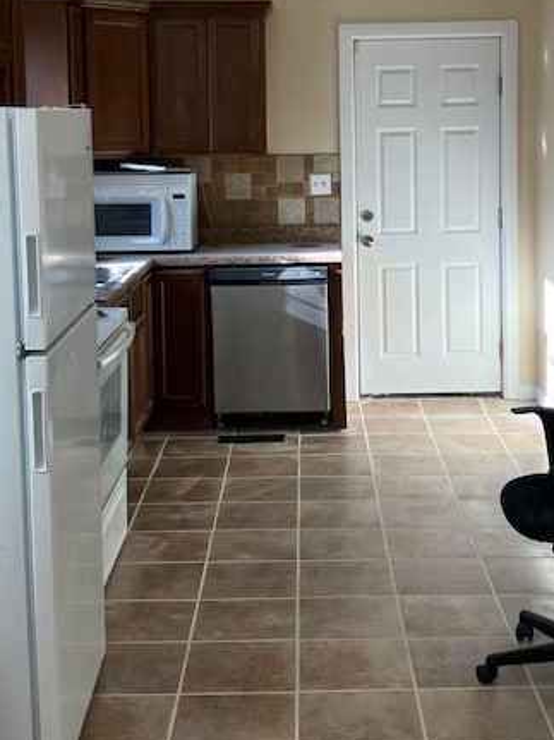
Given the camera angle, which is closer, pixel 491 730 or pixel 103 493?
pixel 491 730

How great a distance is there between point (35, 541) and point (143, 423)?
3137 mm

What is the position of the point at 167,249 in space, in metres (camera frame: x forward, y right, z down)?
(6.02, -0.54, -0.60)

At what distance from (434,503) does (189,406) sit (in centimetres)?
156

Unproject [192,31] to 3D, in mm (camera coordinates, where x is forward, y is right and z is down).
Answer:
(6013, -424, -1699)

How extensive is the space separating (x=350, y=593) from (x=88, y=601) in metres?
1.12

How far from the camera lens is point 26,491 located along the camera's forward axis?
2.77m

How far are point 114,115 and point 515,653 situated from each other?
358 cm

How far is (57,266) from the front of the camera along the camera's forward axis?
9.21 ft

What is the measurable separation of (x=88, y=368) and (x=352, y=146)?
3498mm

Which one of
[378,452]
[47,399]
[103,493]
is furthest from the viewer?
[378,452]

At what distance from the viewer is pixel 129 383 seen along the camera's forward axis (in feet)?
17.9

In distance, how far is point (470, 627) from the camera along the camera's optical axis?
3785 millimetres

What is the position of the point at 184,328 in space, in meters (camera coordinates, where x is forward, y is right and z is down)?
(5.90, -0.45, -0.20)

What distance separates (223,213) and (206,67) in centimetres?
81

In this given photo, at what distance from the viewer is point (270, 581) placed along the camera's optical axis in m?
4.20

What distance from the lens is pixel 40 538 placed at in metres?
2.79

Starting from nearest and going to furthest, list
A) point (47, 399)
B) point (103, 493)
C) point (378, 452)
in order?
point (47, 399), point (103, 493), point (378, 452)

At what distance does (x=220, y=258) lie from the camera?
5.88 meters

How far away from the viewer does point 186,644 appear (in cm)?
374

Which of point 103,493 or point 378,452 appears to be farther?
point 378,452

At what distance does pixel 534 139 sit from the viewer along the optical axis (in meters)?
6.33
